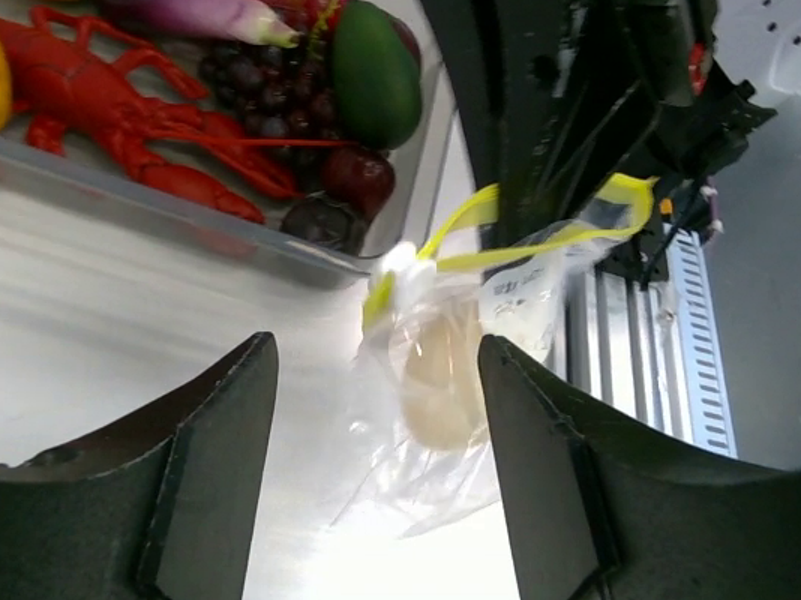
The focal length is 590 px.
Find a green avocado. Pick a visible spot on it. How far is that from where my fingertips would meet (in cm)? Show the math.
Where the fingertips would meet: pixel (383, 353), depth ≈ 14.9 cm
Green avocado: pixel (377, 83), depth ≈ 38.1 cm
Ahead = object depth - fingertip depth = 38.1 - 14.9 = 23.2 cm
Right of the fingertips ≈ -0.7 cm
Down from the fingertips ≈ -14.6 cm
Total distance = √(ahead² + right² + down²) = √(23.2² + (-0.7)² + (-14.6)²) = 27.4 cm
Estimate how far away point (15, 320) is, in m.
0.336
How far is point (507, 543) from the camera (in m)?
0.365
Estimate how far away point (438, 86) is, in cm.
42.1
